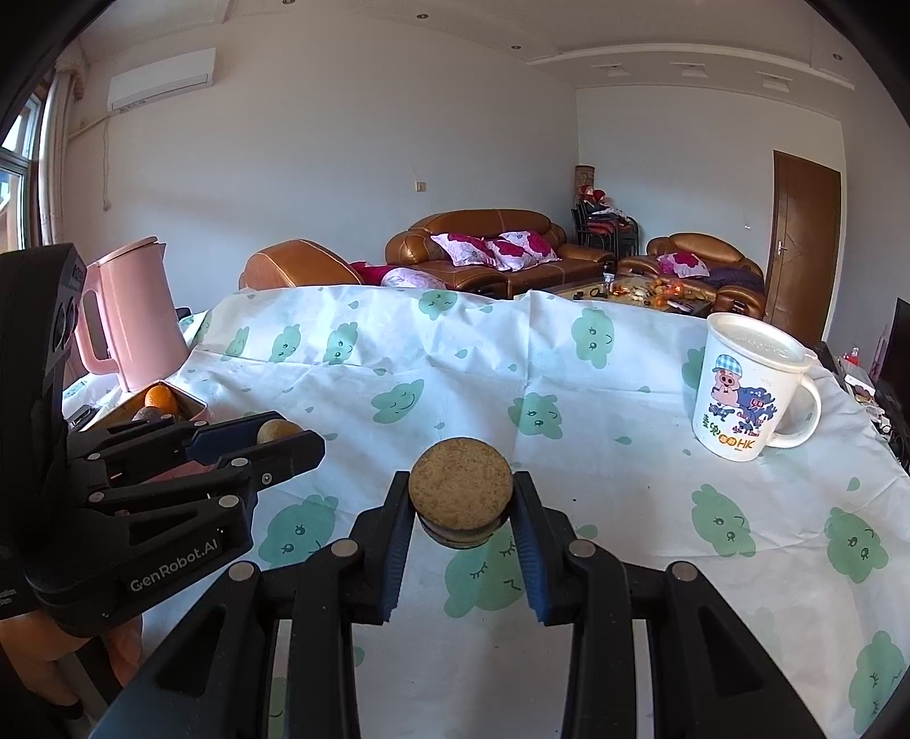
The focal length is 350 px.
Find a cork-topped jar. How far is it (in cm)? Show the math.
Position in the image: (460, 492)
Endpoints: (417, 513), (511, 469)
Size in the image = √((511 − 417)² + (513 − 469)²) = 104 px
True size ≈ 3.2 cm
Depth = focal length × true size / size in the image = 350 × 3.2 / 104 = 10.8 cm
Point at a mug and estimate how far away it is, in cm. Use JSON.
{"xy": [745, 387], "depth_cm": 18.4}
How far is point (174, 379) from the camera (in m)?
0.354
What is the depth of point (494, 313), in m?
0.354
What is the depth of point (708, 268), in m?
2.583
